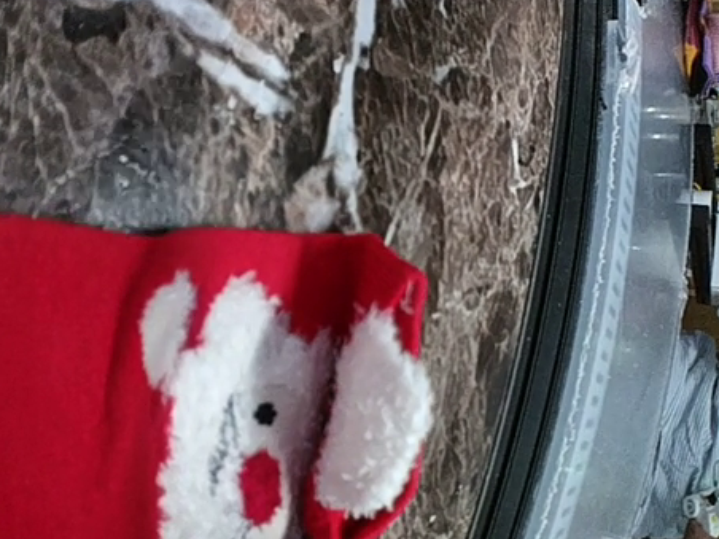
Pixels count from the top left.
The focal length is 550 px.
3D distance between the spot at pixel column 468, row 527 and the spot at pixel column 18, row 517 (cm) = 13.5
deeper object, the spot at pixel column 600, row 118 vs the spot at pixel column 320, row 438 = spot at pixel column 600, row 118
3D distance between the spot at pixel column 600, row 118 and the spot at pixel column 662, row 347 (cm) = 30.3
